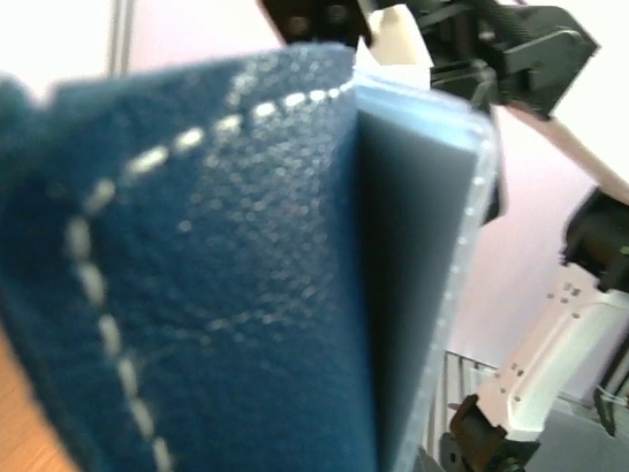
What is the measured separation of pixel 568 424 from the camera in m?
0.746

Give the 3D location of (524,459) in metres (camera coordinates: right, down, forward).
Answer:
(0.231, 0.246, 0.500)

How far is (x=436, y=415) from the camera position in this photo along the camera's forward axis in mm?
705

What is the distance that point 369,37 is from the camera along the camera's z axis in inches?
7.33

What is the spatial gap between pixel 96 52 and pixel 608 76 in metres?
0.785

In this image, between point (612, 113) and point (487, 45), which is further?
point (612, 113)

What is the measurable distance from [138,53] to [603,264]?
798 mm

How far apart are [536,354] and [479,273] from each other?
33.6 centimetres

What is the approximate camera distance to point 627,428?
767 millimetres

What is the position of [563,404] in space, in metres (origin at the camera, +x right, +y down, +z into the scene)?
(0.432, 0.292, 0.781)

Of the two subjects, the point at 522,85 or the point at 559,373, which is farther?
the point at 559,373

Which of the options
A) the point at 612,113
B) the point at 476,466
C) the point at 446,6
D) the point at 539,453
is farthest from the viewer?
the point at 539,453

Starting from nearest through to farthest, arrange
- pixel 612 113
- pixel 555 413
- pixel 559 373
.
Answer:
pixel 612 113
pixel 559 373
pixel 555 413

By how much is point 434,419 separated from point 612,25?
2.060 ft

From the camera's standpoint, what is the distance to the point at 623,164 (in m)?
0.346

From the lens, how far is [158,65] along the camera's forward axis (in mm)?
811

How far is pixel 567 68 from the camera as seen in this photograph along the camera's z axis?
276 millimetres

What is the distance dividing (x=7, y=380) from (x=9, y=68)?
0.430 meters

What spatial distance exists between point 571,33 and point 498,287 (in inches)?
23.34

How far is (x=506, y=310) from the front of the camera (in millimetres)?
803

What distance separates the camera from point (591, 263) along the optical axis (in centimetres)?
42.5

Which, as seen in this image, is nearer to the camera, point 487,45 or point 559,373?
point 487,45

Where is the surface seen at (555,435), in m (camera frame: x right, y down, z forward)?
(0.381, 0.315, 0.714)
